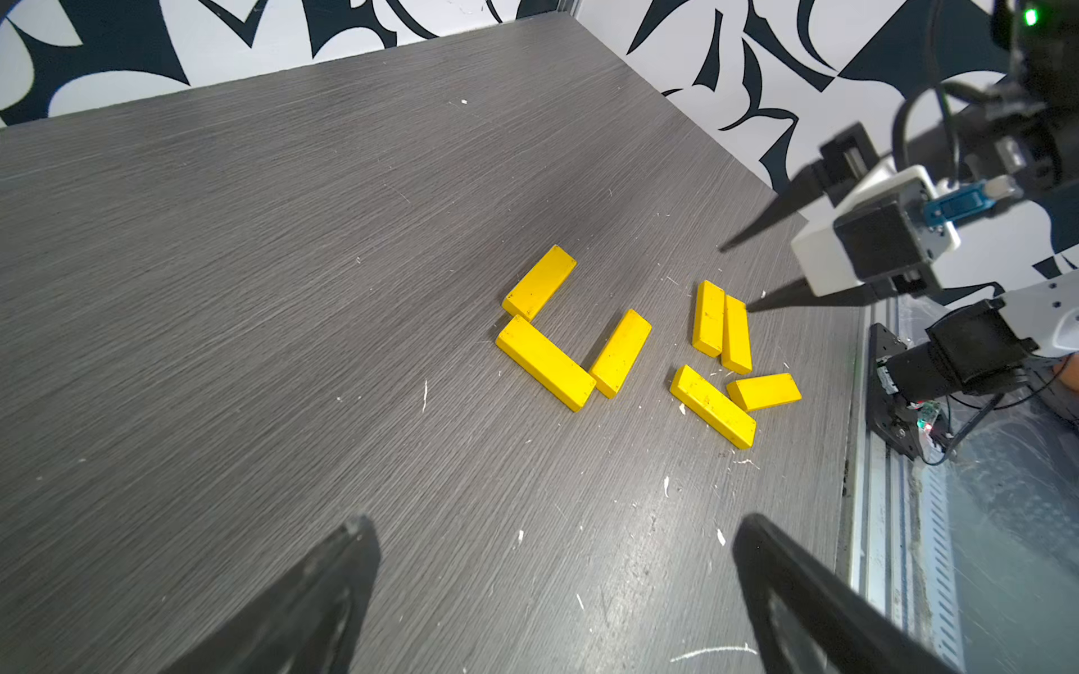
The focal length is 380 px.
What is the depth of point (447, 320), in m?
0.318
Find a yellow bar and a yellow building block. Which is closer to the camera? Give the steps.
Yellow bar: at (710, 296), depth ~ 44.2 cm
Yellow building block: at (691, 389), depth ~ 36.2 cm
Depths: 36.2 < 44.2
Closer: yellow building block
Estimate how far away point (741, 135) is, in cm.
72.4
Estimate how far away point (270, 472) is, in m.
0.226
